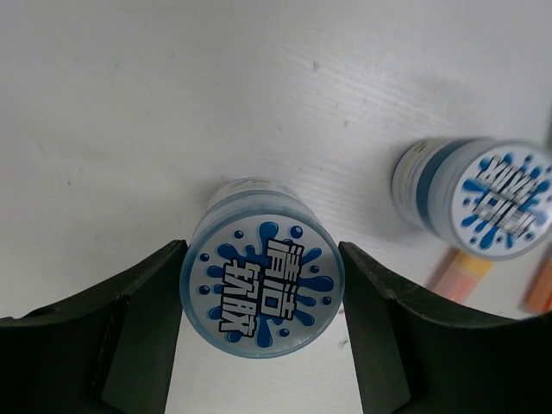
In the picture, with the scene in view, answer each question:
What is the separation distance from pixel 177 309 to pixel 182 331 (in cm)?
13.5

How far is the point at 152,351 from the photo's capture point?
100 mm

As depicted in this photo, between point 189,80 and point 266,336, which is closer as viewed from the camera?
point 266,336

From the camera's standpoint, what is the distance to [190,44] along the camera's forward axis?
205mm

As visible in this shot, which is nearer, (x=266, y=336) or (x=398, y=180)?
(x=266, y=336)

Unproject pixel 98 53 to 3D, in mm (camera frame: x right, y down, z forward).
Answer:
(-109, -96, 202)

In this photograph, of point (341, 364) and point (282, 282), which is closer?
point (282, 282)

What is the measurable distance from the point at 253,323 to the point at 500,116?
220 mm

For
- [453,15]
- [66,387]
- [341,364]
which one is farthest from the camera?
[341,364]

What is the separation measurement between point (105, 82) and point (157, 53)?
0.120 ft

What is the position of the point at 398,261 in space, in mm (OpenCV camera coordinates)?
(88, 37, 247)

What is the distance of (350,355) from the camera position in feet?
0.85

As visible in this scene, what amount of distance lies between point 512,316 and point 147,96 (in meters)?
0.32

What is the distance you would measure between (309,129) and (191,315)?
143 mm

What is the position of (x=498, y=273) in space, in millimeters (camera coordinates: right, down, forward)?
(168, 47, 256)

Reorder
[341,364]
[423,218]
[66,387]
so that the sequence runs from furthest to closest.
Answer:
[341,364] → [423,218] → [66,387]

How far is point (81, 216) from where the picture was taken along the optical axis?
22.2 cm

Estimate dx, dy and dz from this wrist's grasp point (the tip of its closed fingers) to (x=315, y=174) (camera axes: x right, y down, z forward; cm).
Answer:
(3.1, -4.1, 7.9)

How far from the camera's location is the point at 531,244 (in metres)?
0.17

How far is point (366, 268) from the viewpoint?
0.358 ft

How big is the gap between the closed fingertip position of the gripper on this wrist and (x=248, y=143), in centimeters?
9.4

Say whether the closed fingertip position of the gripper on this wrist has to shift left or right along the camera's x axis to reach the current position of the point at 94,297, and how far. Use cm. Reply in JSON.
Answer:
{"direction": "left", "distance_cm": 4.0}

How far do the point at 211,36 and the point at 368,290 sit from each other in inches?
7.11

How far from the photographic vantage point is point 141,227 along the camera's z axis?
0.743 ft

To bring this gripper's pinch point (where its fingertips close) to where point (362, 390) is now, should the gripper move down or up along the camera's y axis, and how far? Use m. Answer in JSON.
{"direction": "down", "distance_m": 0.042}

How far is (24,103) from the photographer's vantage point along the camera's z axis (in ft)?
0.67

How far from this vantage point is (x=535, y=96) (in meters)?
0.23
